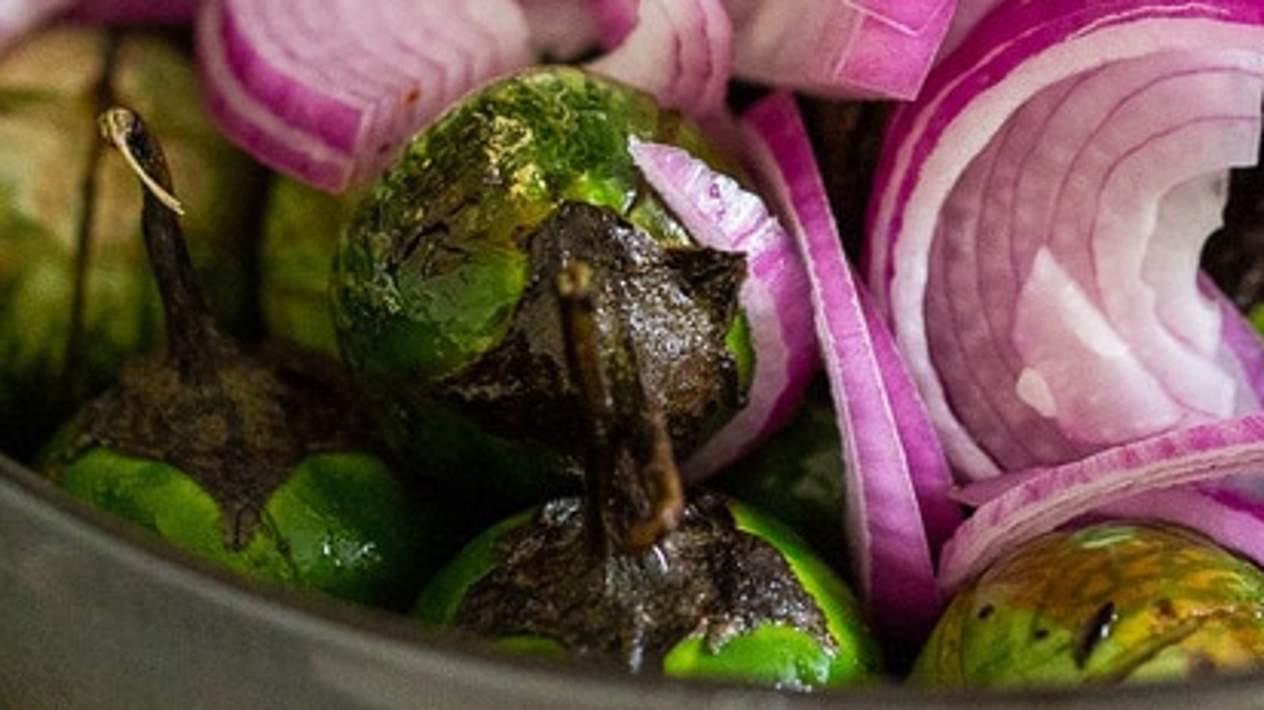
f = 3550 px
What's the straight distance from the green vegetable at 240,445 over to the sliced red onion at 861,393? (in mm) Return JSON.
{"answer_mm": 67}
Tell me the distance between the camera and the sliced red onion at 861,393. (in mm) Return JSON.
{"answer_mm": 380}
